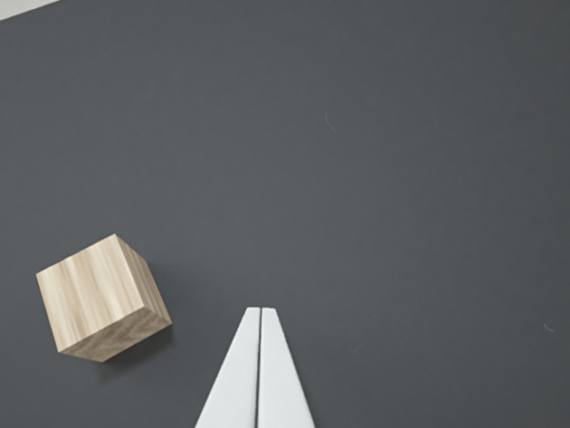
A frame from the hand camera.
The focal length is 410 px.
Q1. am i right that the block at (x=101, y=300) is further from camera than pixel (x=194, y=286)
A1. Nope

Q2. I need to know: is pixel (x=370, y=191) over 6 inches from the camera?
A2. Yep

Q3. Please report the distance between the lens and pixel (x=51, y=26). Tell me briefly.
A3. Pixel (x=51, y=26) sits about 11.3 inches away.

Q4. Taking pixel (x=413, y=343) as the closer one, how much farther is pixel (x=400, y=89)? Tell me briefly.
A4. 2.4 inches more distance.

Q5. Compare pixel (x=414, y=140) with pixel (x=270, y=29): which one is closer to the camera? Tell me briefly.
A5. Should be pixel (x=414, y=140).

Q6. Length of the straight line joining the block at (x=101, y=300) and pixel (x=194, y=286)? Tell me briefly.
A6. Close to 1.9 inches.

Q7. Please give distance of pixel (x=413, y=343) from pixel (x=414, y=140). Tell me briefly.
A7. They're about 4.2 inches apart.

